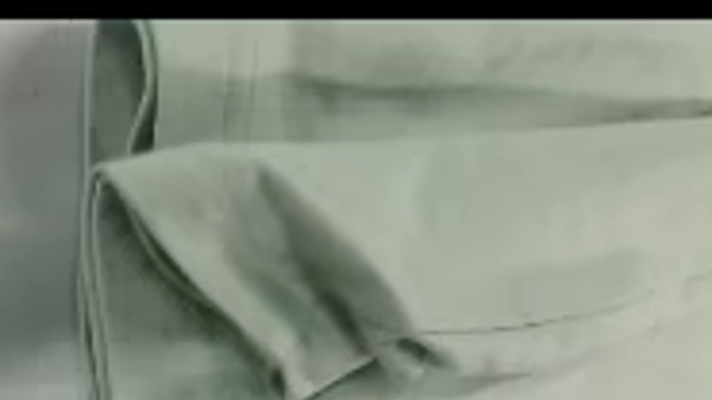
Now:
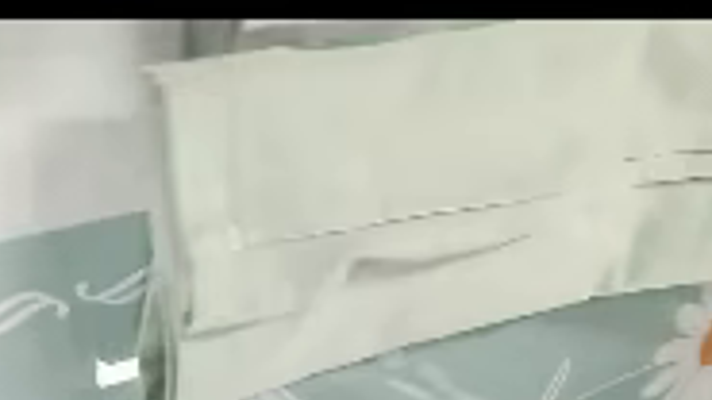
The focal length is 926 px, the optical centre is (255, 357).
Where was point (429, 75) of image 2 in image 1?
out of view
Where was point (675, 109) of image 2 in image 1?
out of view
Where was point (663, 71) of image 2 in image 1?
out of view
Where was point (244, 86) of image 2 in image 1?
out of view
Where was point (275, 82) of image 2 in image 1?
out of view
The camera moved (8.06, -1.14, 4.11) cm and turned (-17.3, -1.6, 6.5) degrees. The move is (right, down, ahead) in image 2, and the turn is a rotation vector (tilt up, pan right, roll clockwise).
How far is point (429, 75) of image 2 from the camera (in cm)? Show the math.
Match in image 1: out of view, so can't triangulate
Depth ≈ 25.4 cm
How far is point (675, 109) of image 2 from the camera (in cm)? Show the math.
Match in image 1: out of view, so can't triangulate
Depth ≈ 33.2 cm
